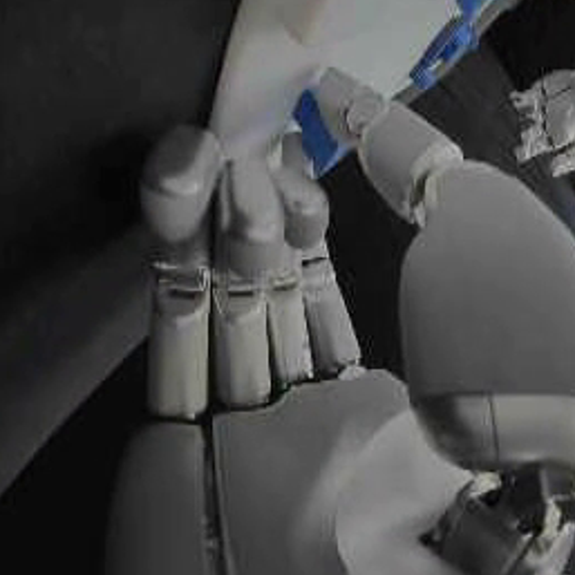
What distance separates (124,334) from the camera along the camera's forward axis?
203 millimetres

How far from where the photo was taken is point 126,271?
13.5 cm

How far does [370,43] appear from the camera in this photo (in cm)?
11.0

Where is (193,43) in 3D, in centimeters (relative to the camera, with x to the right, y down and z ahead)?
(-2.5, -4.5, 6.2)

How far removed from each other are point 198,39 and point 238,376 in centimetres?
7.4

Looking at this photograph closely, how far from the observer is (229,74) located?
7.3 centimetres

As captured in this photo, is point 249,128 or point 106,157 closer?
point 106,157

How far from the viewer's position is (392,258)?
77.4 centimetres

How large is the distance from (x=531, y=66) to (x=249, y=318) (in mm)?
3061

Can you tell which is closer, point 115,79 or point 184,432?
point 115,79

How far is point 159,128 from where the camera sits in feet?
0.261

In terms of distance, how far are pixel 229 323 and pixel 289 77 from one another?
0.067 meters

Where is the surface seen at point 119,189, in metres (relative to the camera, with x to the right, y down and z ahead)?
(-0.053, -0.021, 0.087)

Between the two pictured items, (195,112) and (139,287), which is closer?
(195,112)

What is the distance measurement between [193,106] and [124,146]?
22 millimetres

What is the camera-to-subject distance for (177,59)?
0.206 ft

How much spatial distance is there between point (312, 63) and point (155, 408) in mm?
102

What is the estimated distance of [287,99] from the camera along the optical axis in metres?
0.105

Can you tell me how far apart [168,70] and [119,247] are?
68 mm

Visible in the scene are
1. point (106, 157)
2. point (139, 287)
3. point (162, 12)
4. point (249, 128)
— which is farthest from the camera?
point (139, 287)

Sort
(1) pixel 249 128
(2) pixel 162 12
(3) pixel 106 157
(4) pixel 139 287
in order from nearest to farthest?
(2) pixel 162 12 → (3) pixel 106 157 → (1) pixel 249 128 → (4) pixel 139 287

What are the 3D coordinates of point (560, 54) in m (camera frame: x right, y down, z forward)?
(2.218, -1.470, 1.432)

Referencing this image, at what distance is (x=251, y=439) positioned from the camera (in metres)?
0.077
